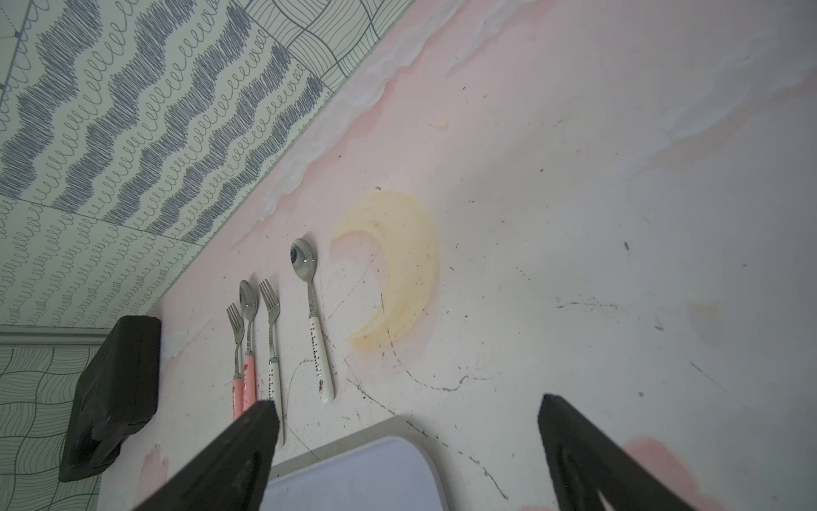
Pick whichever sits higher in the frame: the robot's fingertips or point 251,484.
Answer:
the robot's fingertips
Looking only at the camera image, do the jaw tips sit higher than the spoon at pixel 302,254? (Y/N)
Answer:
N
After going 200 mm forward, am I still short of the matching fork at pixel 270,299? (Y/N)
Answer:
Y
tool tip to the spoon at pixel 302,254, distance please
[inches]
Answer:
11 in
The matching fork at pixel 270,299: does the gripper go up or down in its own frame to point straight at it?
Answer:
down
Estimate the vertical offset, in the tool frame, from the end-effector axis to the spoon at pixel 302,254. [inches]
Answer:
down 3 in
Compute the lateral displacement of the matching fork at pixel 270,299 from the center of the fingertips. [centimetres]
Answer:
left 18 cm
